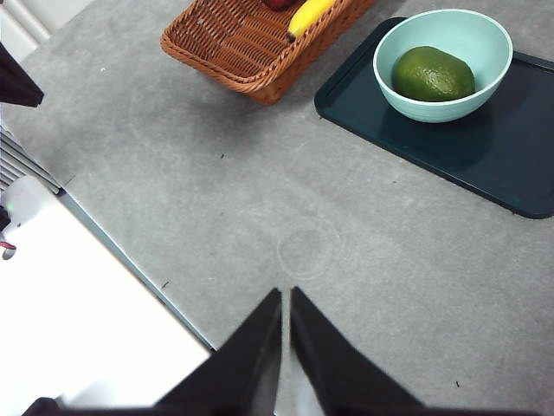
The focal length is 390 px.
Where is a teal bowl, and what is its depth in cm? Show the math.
Location: (430, 111)
Edges: (384, 93), (506, 32)
Size in the image = sqrt((506 - 384)**2 + (93 - 32)**2) = 136 px
Real size ~ 11.9 cm
Distance = focal length * real size / size in the image = 390 * 11.9 / 136 = 34.1 cm
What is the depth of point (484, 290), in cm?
31.4
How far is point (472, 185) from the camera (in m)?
0.351
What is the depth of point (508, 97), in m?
0.389
